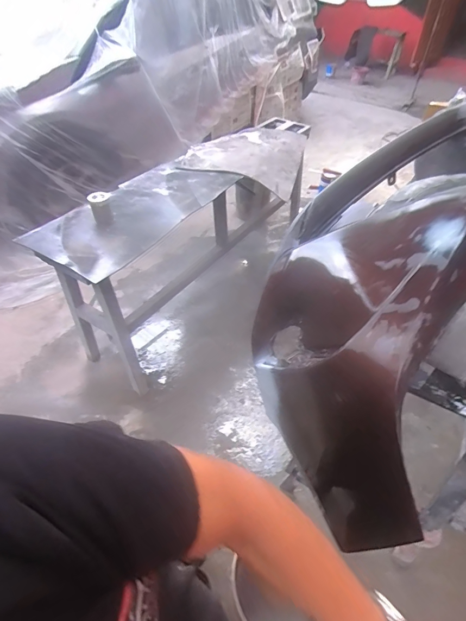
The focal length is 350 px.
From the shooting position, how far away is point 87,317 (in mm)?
1435

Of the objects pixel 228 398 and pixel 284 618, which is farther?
pixel 228 398

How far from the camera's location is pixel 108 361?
69.20 inches

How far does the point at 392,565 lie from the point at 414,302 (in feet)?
3.675

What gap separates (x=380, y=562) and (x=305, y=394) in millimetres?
696

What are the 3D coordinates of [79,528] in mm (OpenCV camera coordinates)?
(-80, 113, 181)

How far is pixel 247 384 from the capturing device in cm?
167.7

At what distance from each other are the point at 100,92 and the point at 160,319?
1228mm

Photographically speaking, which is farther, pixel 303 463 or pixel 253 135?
pixel 253 135

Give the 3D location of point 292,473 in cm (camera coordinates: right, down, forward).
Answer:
(20.5, 56.3, 120.6)

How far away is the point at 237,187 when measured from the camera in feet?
8.398

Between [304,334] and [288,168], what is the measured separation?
134.3 centimetres

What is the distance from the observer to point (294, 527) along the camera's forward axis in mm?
338

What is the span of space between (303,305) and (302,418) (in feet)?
1.480

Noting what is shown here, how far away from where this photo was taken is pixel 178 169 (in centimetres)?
161.9

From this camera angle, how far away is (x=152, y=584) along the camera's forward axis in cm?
25.8

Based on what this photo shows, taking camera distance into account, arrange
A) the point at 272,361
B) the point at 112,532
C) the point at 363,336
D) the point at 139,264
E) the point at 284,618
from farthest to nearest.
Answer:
the point at 139,264, the point at 284,618, the point at 272,361, the point at 363,336, the point at 112,532

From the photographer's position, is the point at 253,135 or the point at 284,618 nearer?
the point at 284,618

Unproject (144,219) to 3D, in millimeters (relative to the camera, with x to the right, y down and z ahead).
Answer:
(-332, -340, 1307)

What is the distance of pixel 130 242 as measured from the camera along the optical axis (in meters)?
1.237

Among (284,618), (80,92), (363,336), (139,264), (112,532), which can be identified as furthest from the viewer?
(139,264)

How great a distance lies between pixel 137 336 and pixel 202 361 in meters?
0.372

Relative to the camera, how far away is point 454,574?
123.1cm
